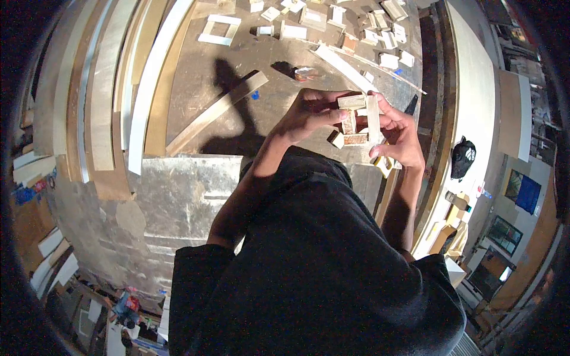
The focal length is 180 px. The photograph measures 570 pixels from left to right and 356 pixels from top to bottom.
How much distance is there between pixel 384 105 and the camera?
0.796ft

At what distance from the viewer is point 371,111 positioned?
0.236m

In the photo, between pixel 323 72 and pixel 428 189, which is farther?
pixel 428 189

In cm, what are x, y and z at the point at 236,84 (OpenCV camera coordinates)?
(-16.0, -28.4, 49.3)

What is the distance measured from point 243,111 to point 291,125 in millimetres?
322

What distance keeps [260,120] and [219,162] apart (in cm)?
81.8

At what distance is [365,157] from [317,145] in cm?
21.1

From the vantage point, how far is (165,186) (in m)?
1.176

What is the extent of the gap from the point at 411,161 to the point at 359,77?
442 mm

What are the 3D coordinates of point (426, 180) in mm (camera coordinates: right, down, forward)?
(976, 23, 1036)

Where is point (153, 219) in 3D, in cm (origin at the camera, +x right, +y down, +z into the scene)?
(-113.5, 35.7, 119.8)

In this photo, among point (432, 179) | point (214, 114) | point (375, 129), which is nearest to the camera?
point (375, 129)

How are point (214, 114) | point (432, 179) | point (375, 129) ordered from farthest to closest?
point (432, 179) > point (214, 114) > point (375, 129)

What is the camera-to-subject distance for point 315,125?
0.847 feet

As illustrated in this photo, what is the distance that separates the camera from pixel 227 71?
0.474m

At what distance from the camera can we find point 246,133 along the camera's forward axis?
552mm

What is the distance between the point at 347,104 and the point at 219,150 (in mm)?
431

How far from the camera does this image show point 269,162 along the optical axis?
12.22 inches

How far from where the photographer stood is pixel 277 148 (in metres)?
0.302

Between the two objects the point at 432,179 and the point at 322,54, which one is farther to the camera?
the point at 432,179

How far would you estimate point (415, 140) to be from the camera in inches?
9.91

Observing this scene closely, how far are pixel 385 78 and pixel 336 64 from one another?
8.69 inches

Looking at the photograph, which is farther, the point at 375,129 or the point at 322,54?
the point at 322,54
